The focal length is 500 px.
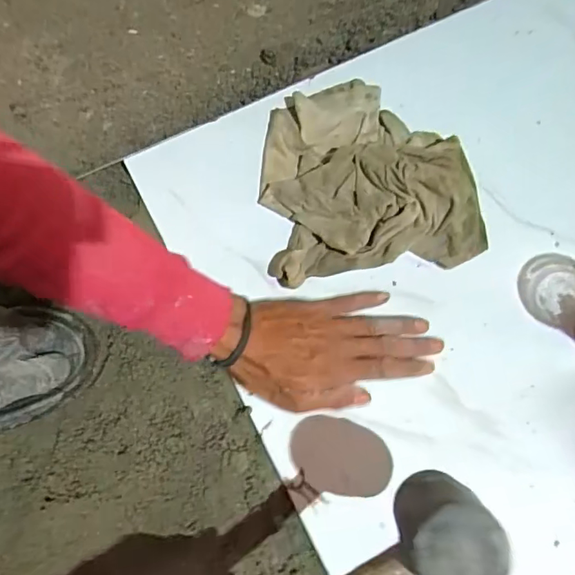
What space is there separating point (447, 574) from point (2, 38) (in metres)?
0.741

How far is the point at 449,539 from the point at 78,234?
0.904 feet

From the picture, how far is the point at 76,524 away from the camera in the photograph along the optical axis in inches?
16.89

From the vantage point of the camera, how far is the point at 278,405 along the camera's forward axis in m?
0.426

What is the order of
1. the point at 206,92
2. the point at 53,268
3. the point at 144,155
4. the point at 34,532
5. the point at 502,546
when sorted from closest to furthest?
the point at 502,546 < the point at 53,268 < the point at 34,532 < the point at 144,155 < the point at 206,92

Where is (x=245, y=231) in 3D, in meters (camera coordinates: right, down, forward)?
(-0.042, -0.056, 0.509)

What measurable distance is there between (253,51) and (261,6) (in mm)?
68

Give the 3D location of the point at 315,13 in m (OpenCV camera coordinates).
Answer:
(0.035, -0.343, 0.631)

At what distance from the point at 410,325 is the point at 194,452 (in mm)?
226

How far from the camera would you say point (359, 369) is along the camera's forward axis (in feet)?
1.436

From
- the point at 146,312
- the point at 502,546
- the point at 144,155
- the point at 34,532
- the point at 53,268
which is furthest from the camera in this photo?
the point at 144,155

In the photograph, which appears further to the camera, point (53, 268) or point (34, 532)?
point (34, 532)

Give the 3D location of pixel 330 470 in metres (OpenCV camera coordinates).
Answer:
(0.037, 0.157, 0.431)

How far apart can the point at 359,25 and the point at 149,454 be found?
537 millimetres

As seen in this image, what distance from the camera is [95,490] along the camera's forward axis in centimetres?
44.0

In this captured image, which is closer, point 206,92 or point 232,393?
point 232,393

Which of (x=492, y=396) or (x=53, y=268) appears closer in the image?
(x=53, y=268)

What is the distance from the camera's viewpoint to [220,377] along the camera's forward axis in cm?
46.6

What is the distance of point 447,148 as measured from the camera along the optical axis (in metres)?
0.502

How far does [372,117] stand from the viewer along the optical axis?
1.752ft

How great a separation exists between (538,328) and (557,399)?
66 mm

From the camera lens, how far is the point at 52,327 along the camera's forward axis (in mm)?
474

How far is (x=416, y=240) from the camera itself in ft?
1.615
